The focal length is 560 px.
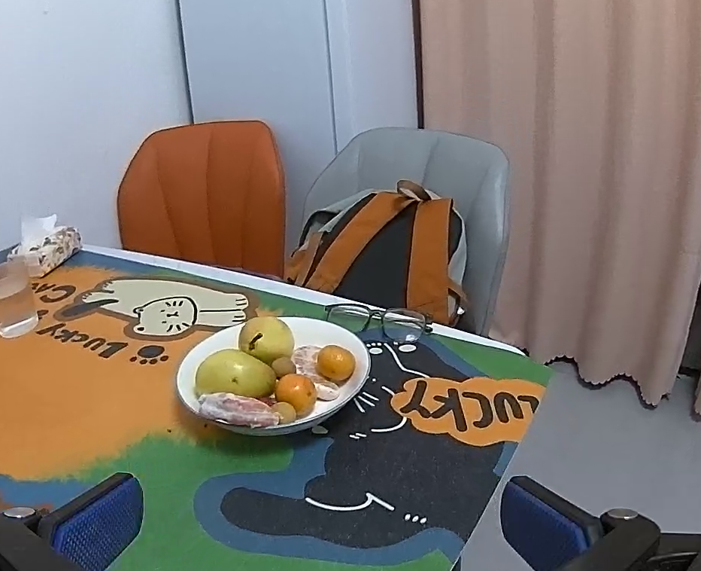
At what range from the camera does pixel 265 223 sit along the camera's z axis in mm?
1421

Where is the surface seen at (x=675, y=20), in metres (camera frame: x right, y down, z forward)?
(0.894, -0.746, 1.230)

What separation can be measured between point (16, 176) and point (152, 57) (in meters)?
0.528

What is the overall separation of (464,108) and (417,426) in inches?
53.81

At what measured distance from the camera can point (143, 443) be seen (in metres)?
0.531

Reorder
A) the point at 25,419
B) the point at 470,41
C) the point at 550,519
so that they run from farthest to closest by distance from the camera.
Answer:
the point at 470,41 → the point at 25,419 → the point at 550,519

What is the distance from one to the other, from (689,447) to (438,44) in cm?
145.7

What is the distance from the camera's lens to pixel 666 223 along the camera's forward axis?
1.457 meters

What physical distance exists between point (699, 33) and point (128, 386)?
1557 mm

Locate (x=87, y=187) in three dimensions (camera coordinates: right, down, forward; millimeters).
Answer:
(-680, -268, 1343)

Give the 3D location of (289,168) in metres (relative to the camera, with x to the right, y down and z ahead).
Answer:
(-0.162, -0.316, 1.484)

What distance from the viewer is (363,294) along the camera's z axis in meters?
0.988

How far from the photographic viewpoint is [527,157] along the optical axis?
5.420 ft

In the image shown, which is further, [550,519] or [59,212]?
[59,212]

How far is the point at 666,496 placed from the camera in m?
1.304

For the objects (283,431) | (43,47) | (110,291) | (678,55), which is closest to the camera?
(283,431)

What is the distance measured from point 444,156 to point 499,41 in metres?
0.681

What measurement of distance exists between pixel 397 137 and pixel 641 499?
1.138 m

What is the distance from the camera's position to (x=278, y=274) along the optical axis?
1.449m

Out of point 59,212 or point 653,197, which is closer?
point 59,212

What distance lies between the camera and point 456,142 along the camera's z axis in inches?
43.06

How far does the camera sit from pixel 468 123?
5.561 ft

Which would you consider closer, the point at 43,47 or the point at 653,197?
the point at 43,47
